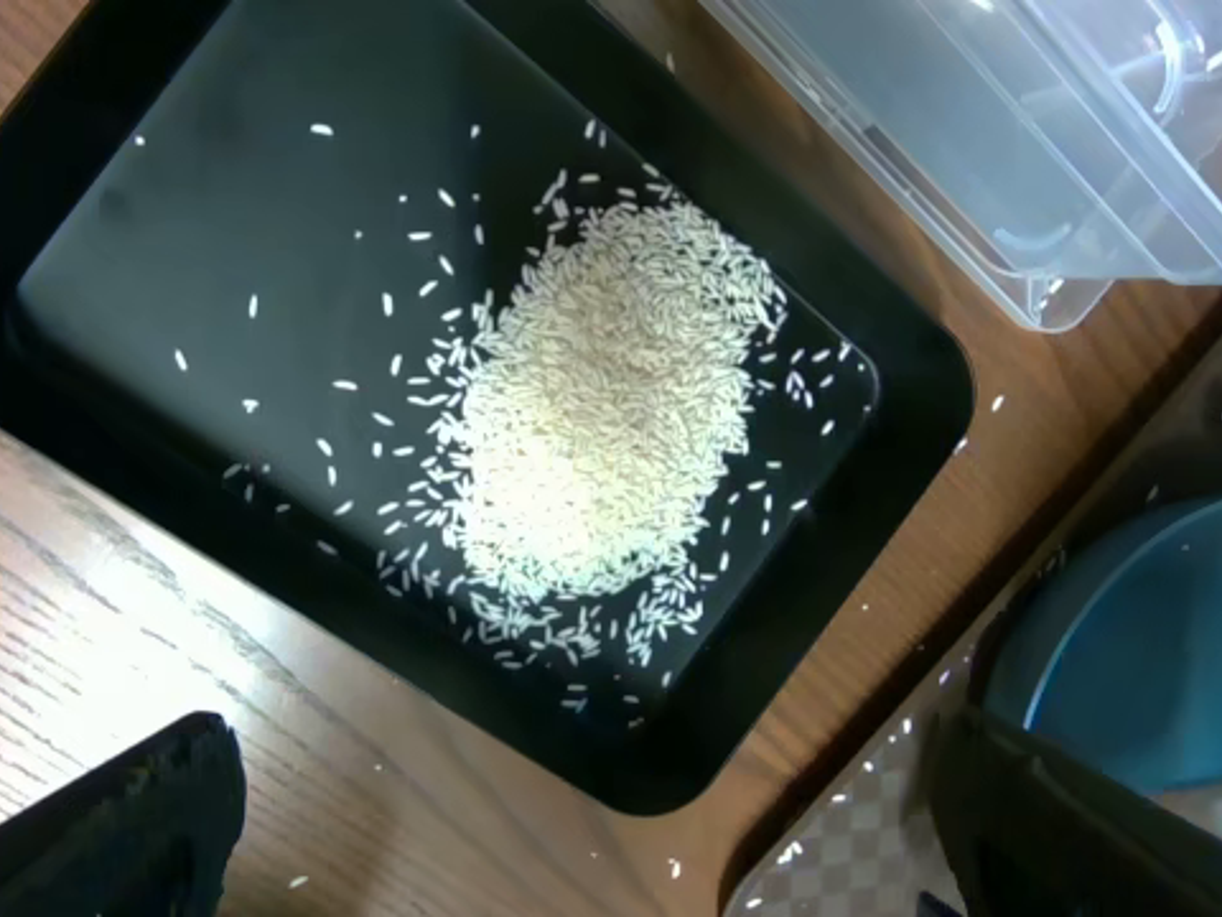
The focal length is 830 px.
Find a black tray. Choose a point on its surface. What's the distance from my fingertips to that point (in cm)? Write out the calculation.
Where the fingertips would meet: at (571, 753), depth ≈ 9.5 cm
Black tray: at (100, 240), depth ≈ 24.3 cm
Forward = object depth - fingertip depth = 24.3 - 9.5 = 14.8 cm
Right of the fingertips ≈ -14.1 cm
Down from the fingertips ≈ -9.9 cm
Distance = sqrt(forward^2 + right^2 + down^2) = sqrt(14.8^2 + (-14.1)^2 + (-9.9)^2) = 22.7 cm
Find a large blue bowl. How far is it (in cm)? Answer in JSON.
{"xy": [1192, 663], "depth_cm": 34.5}
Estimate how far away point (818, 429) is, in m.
0.300
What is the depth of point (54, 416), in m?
0.241
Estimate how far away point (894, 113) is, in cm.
27.7
